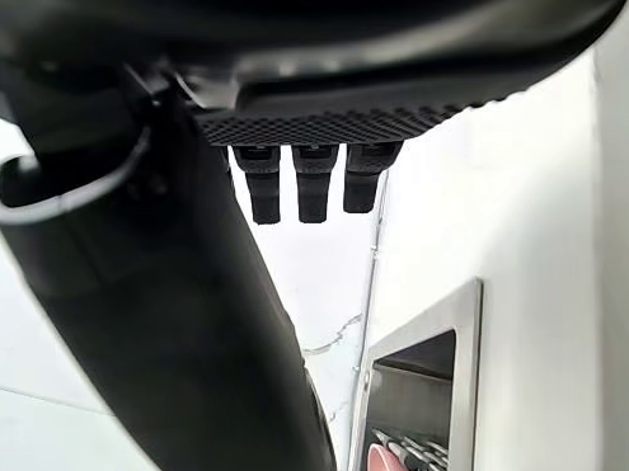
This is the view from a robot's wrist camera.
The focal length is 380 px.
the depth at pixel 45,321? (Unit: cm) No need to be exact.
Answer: About 58 centimetres from the camera.
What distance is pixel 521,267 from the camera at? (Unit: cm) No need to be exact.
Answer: Looks like 15 centimetres.
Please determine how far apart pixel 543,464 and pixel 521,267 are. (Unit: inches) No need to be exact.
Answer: Estimated: 3 inches.
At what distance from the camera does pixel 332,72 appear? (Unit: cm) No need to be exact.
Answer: Approximately 5 centimetres.
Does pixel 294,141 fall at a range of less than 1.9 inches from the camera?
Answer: no
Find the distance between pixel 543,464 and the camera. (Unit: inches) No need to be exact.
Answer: The depth is 4 inches.
